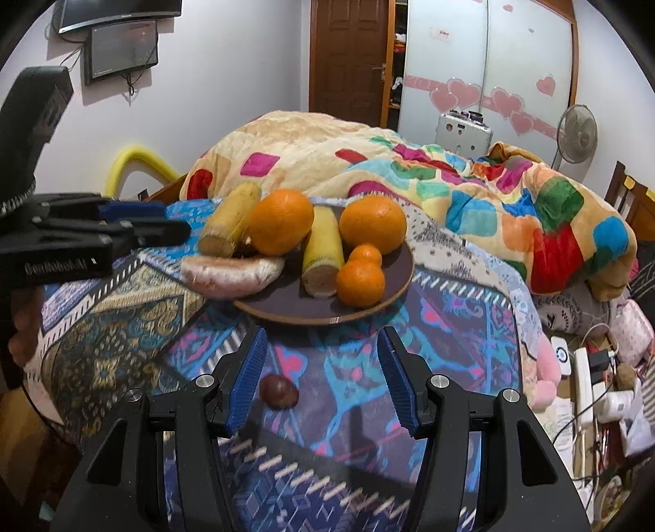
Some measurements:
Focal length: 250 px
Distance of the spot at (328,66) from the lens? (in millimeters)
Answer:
1958
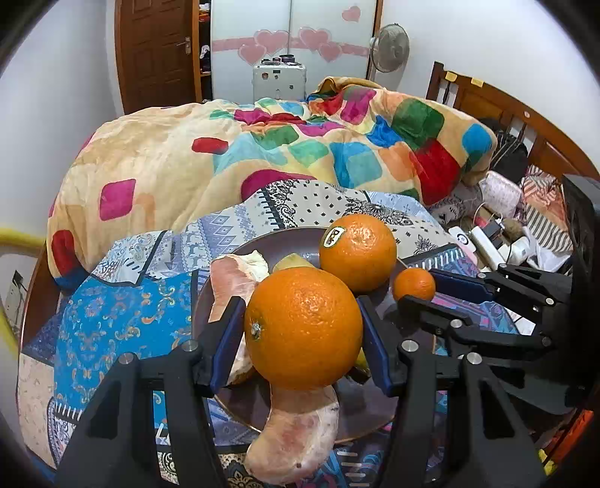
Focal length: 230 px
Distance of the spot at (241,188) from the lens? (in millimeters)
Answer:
343
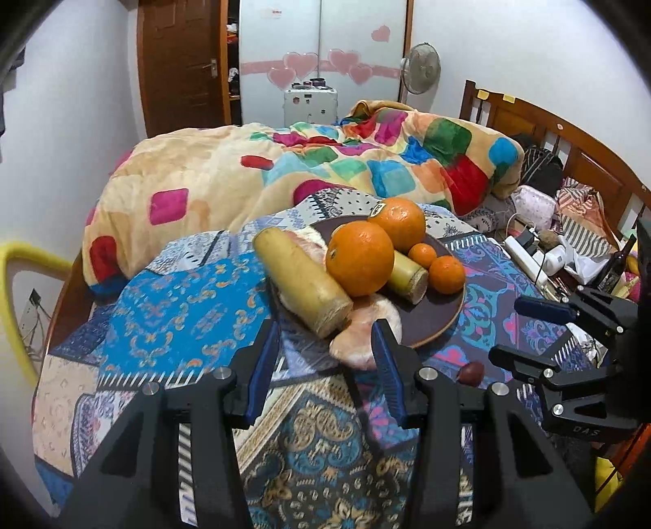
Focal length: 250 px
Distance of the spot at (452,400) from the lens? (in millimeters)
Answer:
61
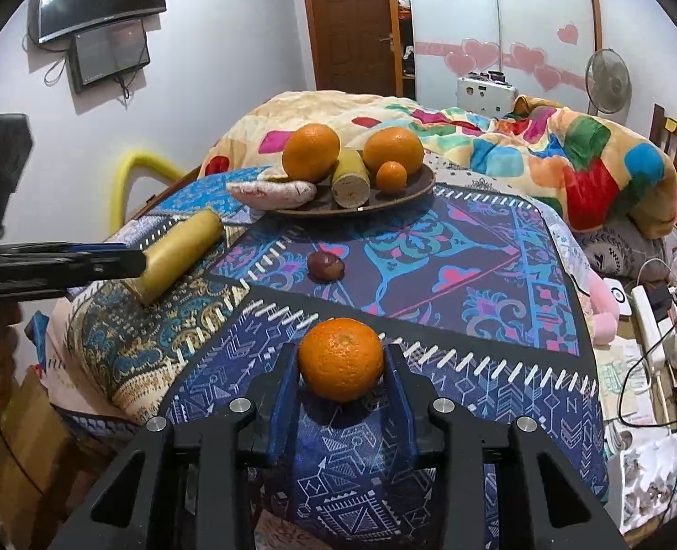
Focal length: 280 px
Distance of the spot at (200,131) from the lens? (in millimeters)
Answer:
1358
